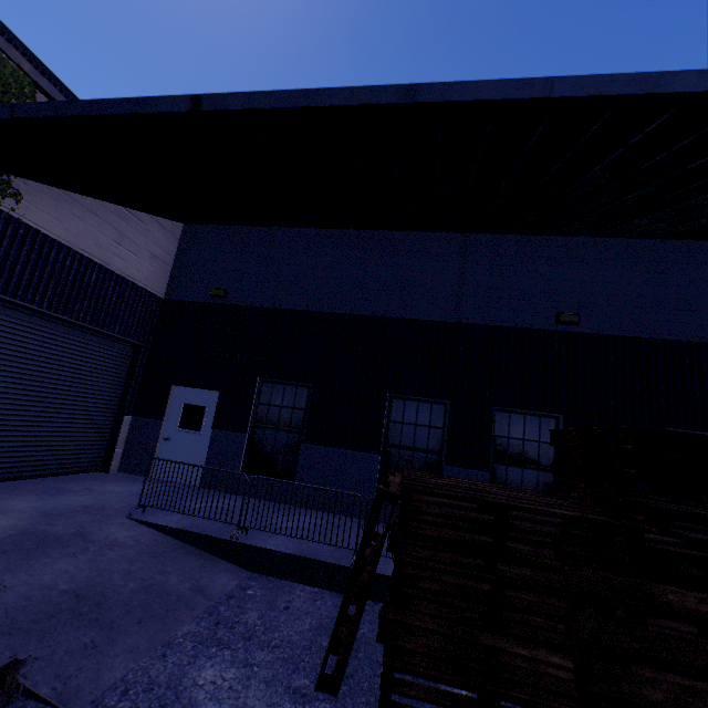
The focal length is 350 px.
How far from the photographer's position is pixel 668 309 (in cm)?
818

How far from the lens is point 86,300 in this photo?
27.1 feet

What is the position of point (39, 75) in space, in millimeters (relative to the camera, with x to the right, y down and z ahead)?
(-5970, -5277, 6715)

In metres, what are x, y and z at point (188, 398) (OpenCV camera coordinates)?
(-4.59, 1.24, 9.82)

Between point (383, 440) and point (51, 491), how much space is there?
688 centimetres

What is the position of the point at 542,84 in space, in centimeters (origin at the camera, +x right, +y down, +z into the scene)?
(164, -234, 307)

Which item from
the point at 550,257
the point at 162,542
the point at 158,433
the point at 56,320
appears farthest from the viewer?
the point at 158,433

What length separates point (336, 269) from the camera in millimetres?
9859

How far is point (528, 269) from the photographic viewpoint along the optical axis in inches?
352

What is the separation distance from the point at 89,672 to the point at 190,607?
131cm

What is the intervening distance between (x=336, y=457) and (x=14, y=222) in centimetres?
807

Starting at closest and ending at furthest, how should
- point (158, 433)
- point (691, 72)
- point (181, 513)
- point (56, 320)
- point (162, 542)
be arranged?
point (691, 72), point (162, 542), point (181, 513), point (56, 320), point (158, 433)

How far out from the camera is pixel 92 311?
27.6ft

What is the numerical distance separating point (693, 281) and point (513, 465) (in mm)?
5973

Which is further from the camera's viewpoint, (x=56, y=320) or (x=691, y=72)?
(x=56, y=320)

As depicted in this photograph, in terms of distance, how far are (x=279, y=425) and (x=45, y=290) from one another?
580 centimetres

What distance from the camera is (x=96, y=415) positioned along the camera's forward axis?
9.02m

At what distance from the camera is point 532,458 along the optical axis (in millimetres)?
8086

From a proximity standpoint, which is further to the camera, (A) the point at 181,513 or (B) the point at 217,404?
(B) the point at 217,404

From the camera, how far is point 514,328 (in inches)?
341

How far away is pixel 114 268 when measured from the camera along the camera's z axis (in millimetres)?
8883

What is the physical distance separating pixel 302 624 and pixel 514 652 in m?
2.58

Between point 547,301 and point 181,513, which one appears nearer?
point 181,513
